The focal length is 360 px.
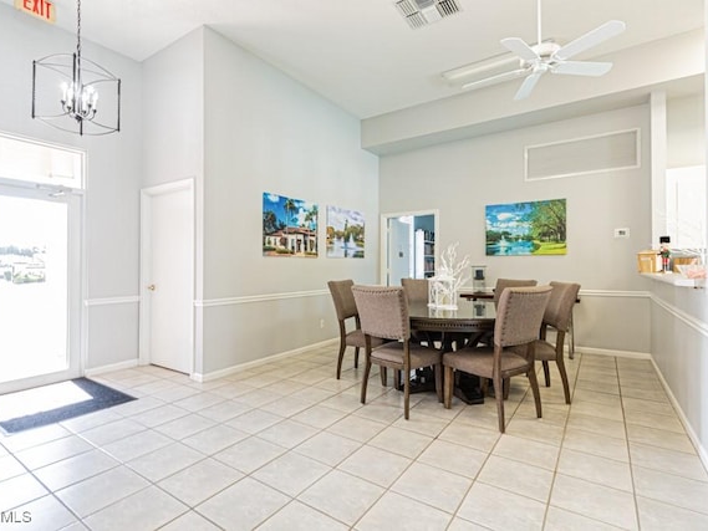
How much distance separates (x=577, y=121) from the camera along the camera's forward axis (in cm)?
525

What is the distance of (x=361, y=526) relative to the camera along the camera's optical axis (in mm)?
1737

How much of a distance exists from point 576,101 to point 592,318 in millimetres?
2902

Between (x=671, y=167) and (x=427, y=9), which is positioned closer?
(x=427, y=9)

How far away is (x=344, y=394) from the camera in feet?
11.4

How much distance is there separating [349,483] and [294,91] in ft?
15.7

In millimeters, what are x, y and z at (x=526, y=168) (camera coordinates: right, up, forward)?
(2603, 1467, 5600)

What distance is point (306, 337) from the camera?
17.2ft

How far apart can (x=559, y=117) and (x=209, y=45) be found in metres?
4.68

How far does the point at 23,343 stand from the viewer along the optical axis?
357cm

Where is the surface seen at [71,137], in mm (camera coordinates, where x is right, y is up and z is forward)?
(-3109, 1408, 3900)

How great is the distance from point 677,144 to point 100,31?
276 inches

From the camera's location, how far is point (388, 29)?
401cm

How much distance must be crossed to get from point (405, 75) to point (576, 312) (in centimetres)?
408

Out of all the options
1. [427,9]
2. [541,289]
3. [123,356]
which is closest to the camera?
[541,289]

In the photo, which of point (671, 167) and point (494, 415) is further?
point (671, 167)

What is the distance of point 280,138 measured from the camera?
4.79 meters

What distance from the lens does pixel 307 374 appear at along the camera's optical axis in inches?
161

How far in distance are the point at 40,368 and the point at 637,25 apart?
7306mm

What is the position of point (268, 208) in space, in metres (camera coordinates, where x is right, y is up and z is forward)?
(-1.10, 0.73, 4.59)

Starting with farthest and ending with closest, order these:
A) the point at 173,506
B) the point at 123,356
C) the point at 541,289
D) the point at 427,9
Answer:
the point at 123,356 > the point at 427,9 > the point at 541,289 > the point at 173,506

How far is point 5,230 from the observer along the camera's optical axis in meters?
3.51
